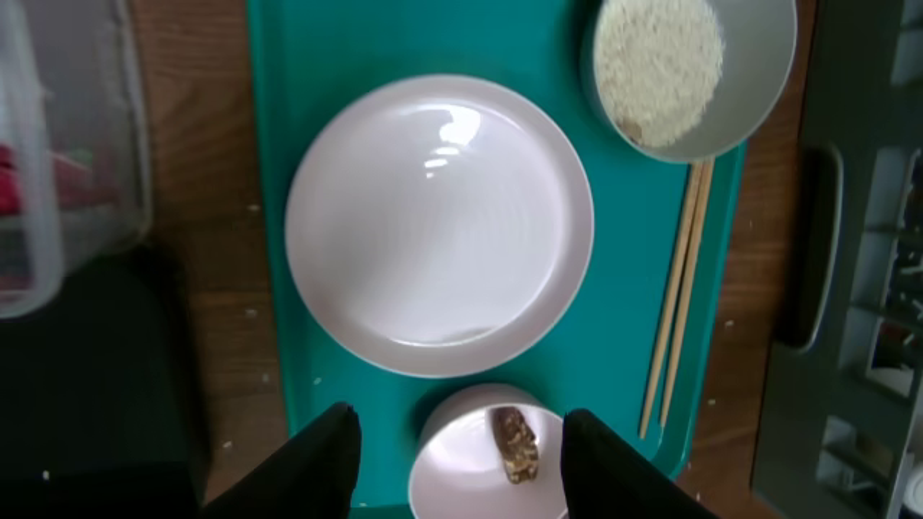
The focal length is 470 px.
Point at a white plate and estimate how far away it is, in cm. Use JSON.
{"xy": [440, 215], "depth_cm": 29.4}
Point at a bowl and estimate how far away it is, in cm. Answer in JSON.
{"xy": [463, 489], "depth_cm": 34.3}
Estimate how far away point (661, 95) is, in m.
0.283
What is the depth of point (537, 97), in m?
0.286
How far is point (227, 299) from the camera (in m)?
0.292
